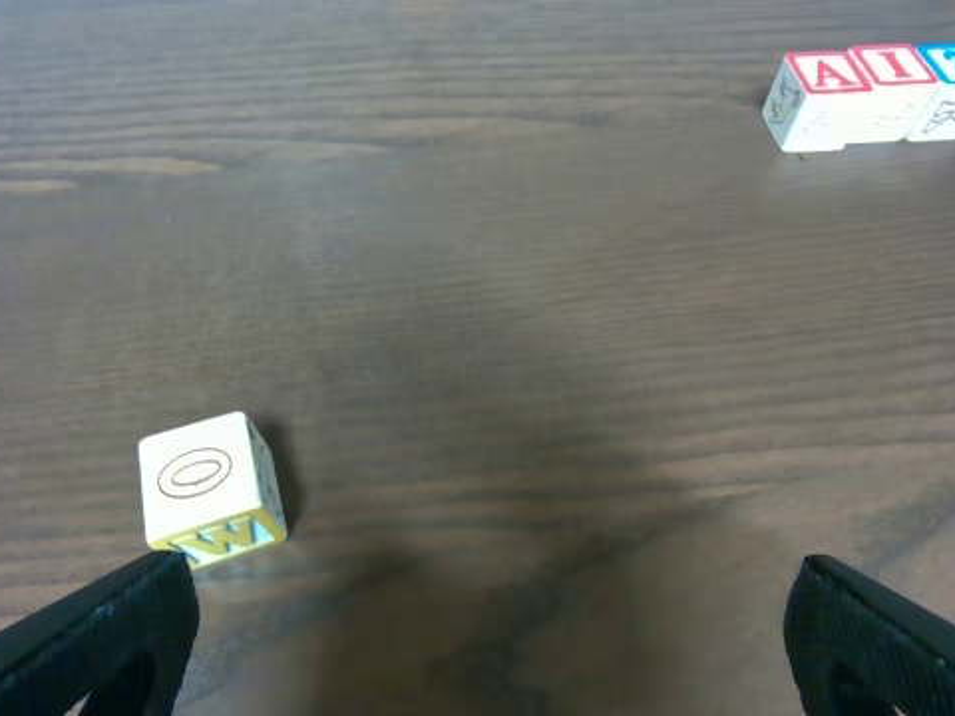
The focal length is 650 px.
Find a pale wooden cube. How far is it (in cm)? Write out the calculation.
Location: (820, 96)
Opposite edges: (796, 151), (839, 51)
Span in the image = sqrt((839 - 796)**2 + (151 - 51)**2) = 109 px
Actual span ~ 4.5 cm
Distance = focal length * actual span / span in the image = 650 * 4.5 / 109 = 26.8 cm
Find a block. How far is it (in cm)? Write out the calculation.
Location: (209, 480)
Opposite edges: (189, 426), (226, 559)
Span in the image = sqrt((226 - 189)**2 + (559 - 426)**2) = 138 px
Actual span ~ 3.9 cm
Distance = focal length * actual span / span in the image = 650 * 3.9 / 138 = 18.4 cm
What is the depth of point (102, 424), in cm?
21.1
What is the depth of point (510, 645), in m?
0.177
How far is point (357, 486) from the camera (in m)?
0.201
